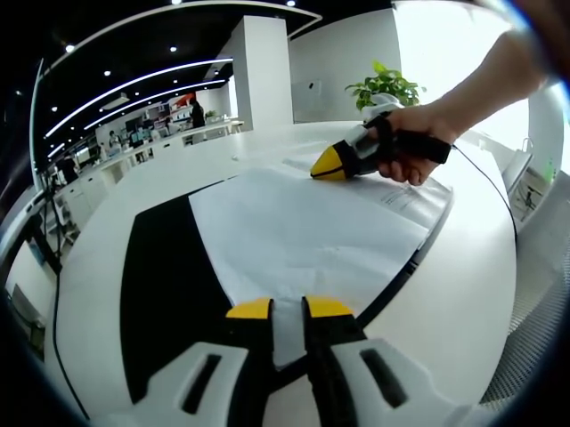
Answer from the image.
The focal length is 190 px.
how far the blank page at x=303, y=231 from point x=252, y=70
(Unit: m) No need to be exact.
2.93 m
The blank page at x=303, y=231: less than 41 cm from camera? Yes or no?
yes
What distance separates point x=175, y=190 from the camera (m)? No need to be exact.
0.33 m
